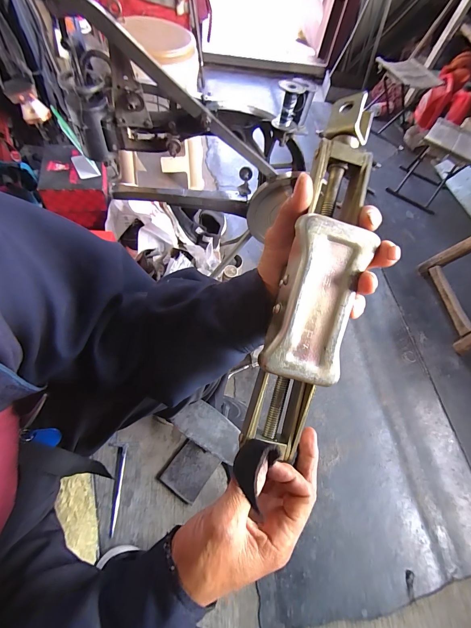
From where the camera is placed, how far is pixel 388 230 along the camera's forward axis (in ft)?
3.870

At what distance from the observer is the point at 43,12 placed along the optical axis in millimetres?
727

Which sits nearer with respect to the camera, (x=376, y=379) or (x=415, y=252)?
(x=376, y=379)

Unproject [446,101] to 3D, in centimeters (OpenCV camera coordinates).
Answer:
(96.2, -96.8, 133.0)

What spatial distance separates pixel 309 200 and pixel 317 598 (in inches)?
31.56

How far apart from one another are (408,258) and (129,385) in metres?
1.112

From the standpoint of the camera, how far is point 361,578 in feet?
2.092

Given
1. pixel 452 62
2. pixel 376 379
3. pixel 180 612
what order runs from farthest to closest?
pixel 452 62 > pixel 376 379 > pixel 180 612

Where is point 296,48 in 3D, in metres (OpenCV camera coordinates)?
(0.441, -1.918, 2.103)

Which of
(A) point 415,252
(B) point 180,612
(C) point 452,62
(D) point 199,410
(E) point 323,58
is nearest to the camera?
(B) point 180,612

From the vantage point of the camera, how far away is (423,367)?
906mm

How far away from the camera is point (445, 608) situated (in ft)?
2.080

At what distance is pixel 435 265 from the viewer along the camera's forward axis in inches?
39.63

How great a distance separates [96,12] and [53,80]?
25.66 inches

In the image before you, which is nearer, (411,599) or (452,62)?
(411,599)

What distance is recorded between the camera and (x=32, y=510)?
0.358m

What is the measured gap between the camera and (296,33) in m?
2.000

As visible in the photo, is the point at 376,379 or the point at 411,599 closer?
the point at 411,599

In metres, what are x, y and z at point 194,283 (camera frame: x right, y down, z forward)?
(-0.043, -0.032, 0.311)

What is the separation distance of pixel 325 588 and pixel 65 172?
3.860 ft

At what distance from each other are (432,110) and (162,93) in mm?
1546

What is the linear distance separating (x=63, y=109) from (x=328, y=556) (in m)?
1.339

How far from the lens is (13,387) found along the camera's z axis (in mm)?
253
